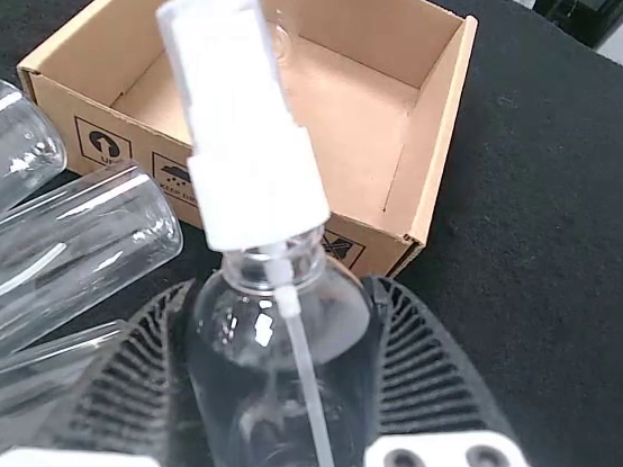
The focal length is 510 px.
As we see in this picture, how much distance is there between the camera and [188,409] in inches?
4.00

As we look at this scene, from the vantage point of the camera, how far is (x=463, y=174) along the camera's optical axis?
0.940 feet

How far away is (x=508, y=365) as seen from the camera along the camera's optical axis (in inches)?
8.92

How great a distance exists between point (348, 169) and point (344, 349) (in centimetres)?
17.9

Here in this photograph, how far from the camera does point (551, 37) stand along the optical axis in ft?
1.304

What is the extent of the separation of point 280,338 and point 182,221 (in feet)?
0.454

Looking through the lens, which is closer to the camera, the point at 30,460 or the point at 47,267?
the point at 30,460

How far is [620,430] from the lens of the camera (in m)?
0.223

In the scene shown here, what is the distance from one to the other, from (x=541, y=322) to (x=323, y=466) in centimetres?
17.2

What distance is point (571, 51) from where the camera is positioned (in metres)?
0.393

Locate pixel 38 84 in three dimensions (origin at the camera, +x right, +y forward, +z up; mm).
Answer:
(-103, 191, 56)

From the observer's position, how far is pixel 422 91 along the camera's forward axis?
0.317 m

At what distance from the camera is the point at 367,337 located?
10.8 centimetres

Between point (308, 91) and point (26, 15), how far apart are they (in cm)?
16.1

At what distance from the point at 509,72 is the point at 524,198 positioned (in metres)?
0.114

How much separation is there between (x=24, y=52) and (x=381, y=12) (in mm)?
197

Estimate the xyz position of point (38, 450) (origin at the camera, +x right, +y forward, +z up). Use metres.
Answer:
(-0.044, 0.082, -0.035)

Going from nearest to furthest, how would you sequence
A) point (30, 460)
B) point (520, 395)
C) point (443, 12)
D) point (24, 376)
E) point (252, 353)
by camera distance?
point (30, 460) → point (252, 353) → point (24, 376) → point (520, 395) → point (443, 12)

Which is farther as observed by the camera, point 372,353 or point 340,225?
point 340,225

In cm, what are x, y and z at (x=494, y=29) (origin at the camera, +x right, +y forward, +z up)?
(13.4, 38.2, 15.0)

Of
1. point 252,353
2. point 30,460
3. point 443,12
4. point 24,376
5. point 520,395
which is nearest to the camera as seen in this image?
point 30,460

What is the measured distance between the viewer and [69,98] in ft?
0.627

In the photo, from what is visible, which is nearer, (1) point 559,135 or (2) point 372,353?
(2) point 372,353
